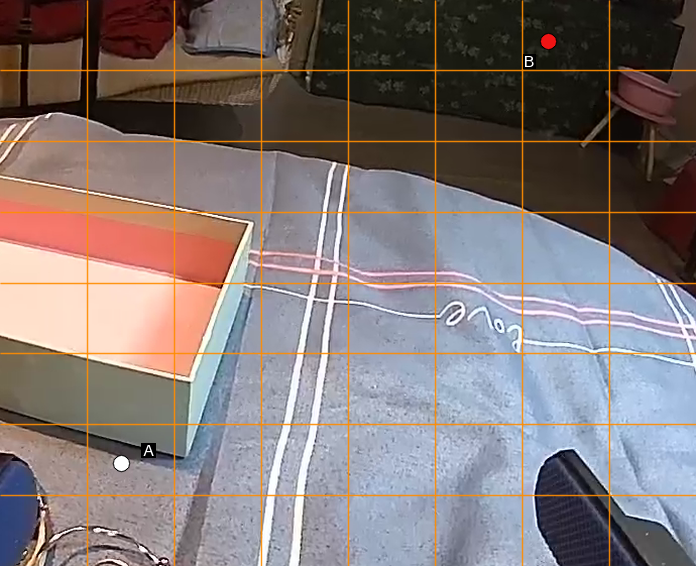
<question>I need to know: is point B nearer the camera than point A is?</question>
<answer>no</answer>
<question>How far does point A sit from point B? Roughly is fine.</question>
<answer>approx. 9 feet</answer>
